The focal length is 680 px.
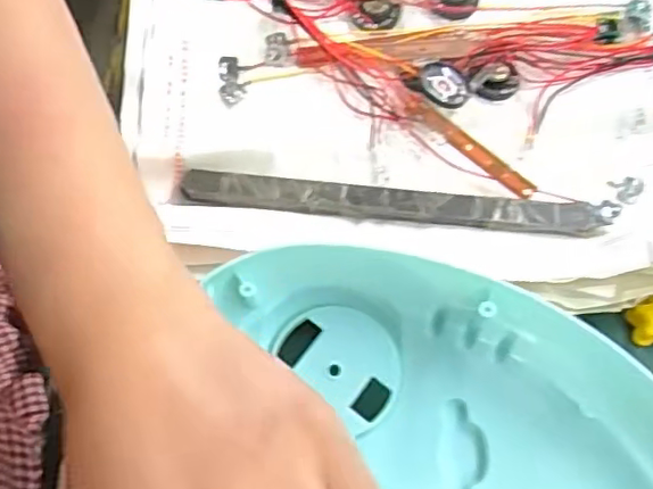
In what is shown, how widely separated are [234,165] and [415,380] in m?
0.144

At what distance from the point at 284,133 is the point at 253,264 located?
0.111 metres

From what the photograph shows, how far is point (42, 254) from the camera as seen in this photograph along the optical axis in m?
0.200

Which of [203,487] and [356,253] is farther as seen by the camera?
[356,253]

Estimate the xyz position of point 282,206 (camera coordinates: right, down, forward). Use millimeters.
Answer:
(-22, -19, 336)

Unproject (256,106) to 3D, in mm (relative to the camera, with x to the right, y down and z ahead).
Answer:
(-38, -74, 363)

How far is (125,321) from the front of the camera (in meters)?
0.199

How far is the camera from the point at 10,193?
0.675 ft

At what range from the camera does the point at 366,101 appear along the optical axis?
35.7cm

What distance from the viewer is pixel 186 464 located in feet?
0.566

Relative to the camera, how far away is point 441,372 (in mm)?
278

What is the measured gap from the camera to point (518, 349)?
0.268 m

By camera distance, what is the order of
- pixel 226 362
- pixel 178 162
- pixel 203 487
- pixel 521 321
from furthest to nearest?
pixel 178 162 > pixel 521 321 > pixel 226 362 > pixel 203 487

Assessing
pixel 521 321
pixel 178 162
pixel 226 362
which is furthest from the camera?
pixel 178 162

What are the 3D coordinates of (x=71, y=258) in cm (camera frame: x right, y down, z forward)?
(-7.6, 0.4, 20.1)

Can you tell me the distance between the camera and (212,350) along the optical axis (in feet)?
0.668

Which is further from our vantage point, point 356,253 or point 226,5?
point 226,5

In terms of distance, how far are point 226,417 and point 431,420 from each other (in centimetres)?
11.9

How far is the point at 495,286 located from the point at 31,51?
0.185 metres

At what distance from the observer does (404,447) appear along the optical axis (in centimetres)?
27.0

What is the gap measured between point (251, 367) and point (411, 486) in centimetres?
10.3

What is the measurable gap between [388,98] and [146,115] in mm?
128

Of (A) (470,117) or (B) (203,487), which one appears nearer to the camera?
(B) (203,487)
